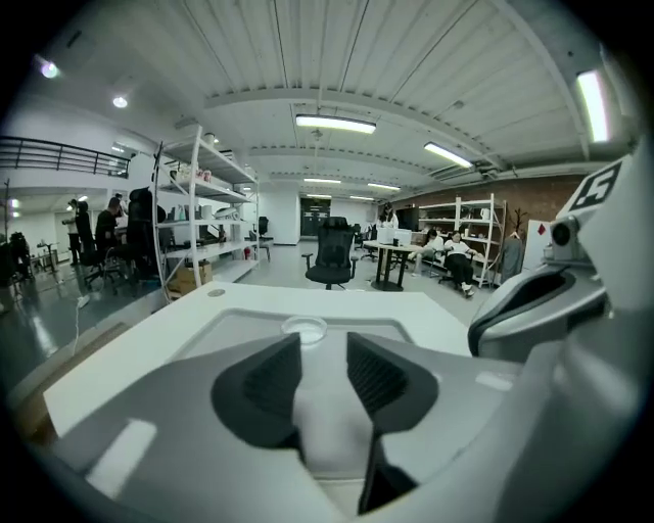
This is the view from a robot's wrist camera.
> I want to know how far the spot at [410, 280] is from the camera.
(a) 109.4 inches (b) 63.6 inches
a
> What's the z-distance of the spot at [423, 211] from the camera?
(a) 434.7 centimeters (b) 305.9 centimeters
a
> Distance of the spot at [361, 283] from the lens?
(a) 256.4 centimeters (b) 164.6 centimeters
a
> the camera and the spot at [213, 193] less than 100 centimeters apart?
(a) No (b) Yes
a
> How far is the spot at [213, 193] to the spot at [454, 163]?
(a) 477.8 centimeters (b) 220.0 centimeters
a
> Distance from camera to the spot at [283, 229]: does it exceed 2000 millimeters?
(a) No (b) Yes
b
